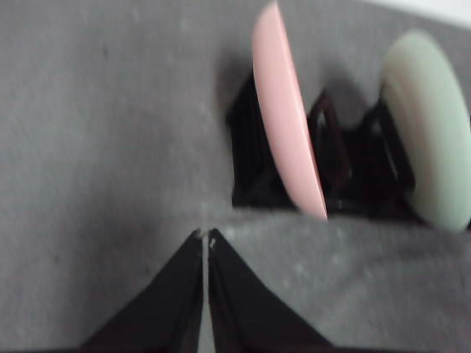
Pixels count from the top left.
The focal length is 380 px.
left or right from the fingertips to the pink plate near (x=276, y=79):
right
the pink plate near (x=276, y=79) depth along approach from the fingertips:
18.0 centimeters
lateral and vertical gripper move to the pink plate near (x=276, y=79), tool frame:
5.1 centimeters to the right, 2.0 centimeters up
